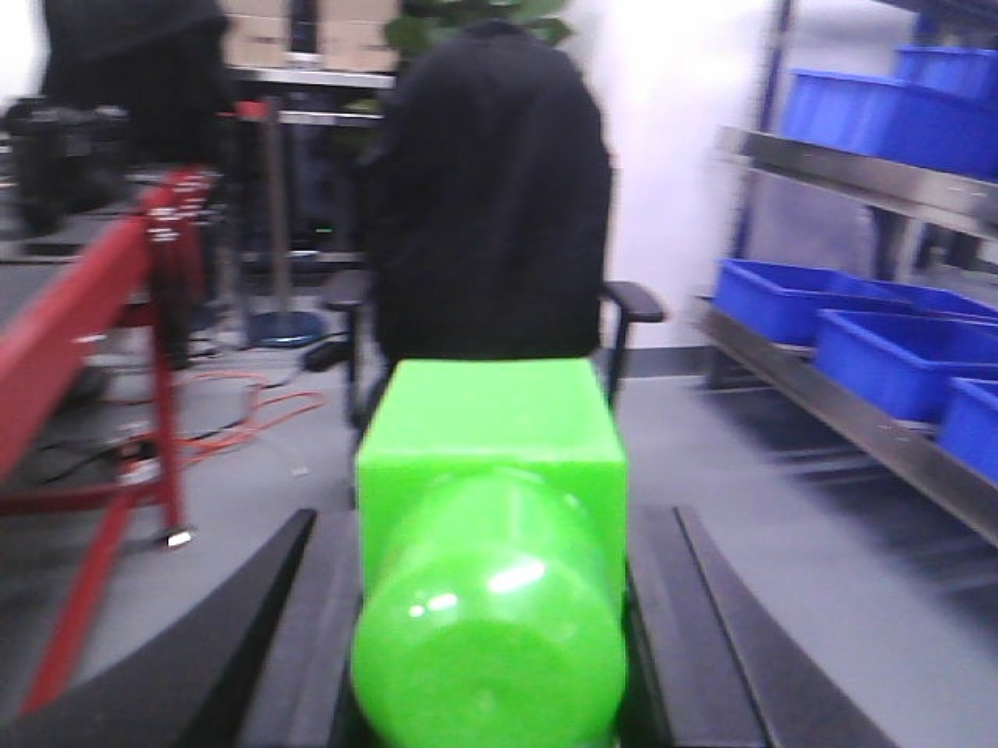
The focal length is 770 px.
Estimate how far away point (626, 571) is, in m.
0.09
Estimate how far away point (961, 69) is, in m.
1.92
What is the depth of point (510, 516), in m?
0.09
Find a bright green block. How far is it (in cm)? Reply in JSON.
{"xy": [493, 468], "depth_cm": 9.3}
